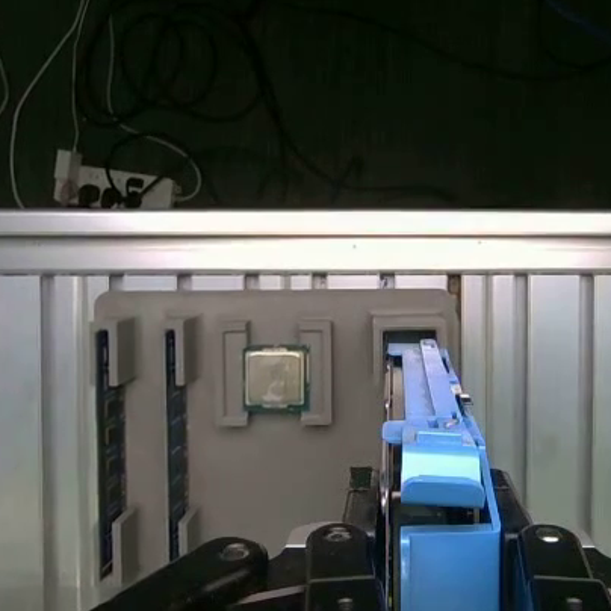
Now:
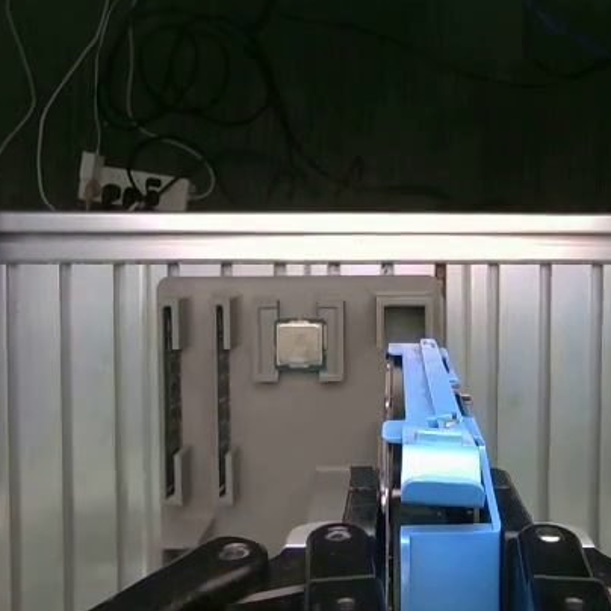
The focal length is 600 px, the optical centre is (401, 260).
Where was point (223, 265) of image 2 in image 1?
[180, 276]
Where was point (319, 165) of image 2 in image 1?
[314, 164]
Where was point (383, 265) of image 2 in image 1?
[382, 276]
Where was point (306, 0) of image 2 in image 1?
out of view
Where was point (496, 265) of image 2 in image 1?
[524, 276]
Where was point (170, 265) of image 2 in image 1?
[113, 277]
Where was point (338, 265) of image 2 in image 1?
[324, 276]
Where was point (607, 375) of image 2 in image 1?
out of view
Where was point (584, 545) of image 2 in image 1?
on the gripper
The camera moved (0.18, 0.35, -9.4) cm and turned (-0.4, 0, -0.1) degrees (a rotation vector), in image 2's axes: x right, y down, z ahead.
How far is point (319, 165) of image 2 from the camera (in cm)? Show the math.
In image 1: (314, 164)
Lens distortion: small
Corrected for the turn = (314, 164) rotated by (0.4, 0, 0.1) degrees = (314, 160)
Parallax in x = 314 - 319 = -5 px, too small to triangulate
Depth by eye ≈ 127.6 cm
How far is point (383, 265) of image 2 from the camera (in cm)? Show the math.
In image 1: (382, 276)
Lens distortion: small
Corrected for the turn = (382, 276) rotated by (0.4, 0, 0.1) degrees = (382, 272)
Parallax in y = 272 - 265 = 7 px, too small to triangulate
Depth by eye ≈ 45.0 cm
